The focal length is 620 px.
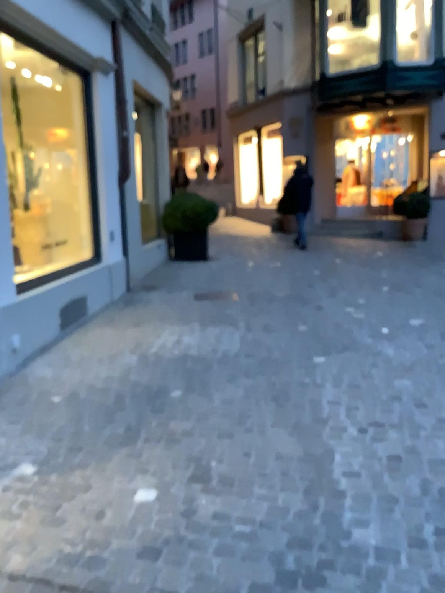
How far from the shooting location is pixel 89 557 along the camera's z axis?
86.5 inches

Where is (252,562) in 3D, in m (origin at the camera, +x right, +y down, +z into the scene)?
(0.10, 0.92, 2.17)

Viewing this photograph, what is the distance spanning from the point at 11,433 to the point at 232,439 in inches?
45.5

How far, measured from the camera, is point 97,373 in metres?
4.23

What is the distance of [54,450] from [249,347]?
2119mm

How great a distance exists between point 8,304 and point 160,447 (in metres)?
1.91

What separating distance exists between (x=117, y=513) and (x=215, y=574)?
0.54 metres

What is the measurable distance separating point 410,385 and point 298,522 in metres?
1.82

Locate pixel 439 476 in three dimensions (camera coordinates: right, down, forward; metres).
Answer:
(0.96, 0.80, 2.77)

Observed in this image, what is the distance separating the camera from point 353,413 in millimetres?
3505

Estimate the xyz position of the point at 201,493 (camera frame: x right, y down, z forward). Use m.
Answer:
(-0.09, 0.83, 2.63)

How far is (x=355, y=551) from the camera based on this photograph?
87.9 inches

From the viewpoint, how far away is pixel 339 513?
2474 mm

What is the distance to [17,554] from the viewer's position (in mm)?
2220

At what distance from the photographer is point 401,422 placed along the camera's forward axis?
3.37 meters

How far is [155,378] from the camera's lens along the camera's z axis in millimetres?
4110

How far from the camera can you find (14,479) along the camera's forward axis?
2.76m
